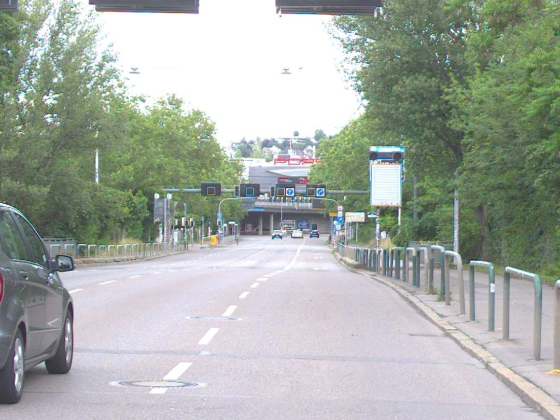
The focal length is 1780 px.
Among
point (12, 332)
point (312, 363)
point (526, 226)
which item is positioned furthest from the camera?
point (526, 226)

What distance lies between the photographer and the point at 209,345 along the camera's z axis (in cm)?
2070

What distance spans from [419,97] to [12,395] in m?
63.3

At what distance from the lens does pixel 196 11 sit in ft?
102

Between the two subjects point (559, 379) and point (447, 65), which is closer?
point (559, 379)

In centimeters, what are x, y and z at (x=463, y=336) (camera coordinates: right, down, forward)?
(240, 164, 2317)

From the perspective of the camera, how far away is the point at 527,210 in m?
62.7

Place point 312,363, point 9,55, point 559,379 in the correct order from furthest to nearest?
1. point 9,55
2. point 312,363
3. point 559,379

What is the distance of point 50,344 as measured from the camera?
47.5ft

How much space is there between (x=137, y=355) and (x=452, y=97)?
5471 cm

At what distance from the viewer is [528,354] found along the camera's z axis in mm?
19340

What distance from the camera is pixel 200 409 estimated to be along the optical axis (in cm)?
1384

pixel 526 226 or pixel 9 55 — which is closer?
pixel 9 55

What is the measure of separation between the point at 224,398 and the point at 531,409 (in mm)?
2548

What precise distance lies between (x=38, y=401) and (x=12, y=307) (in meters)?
1.49

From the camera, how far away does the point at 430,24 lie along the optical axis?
70881mm

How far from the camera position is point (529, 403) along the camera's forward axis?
15.1 meters

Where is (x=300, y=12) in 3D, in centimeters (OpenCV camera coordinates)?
(36, -341, 3099)

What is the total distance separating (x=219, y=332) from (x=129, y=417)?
963cm

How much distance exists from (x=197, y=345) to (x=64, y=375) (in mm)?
5182

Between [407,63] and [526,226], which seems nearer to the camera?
[526,226]

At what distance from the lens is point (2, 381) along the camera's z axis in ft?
41.8

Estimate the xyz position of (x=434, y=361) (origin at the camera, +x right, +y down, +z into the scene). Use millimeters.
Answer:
(1675, 1631, 19230)
